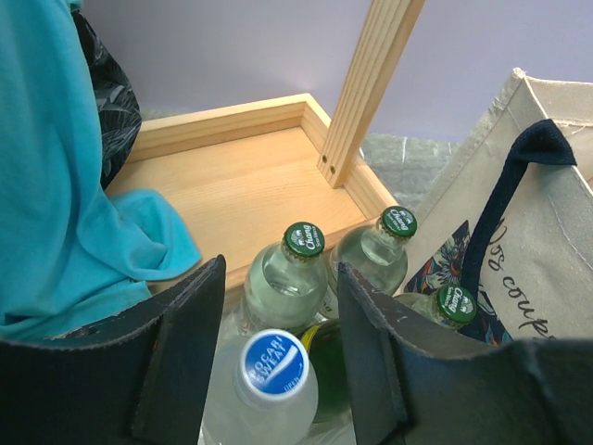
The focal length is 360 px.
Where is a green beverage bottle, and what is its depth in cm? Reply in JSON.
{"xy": [287, 277], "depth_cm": 25.3}
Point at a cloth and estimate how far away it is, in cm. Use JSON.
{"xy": [81, 250], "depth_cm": 33.5}
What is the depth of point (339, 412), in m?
0.26
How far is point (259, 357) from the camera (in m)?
0.15
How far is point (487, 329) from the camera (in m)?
0.26
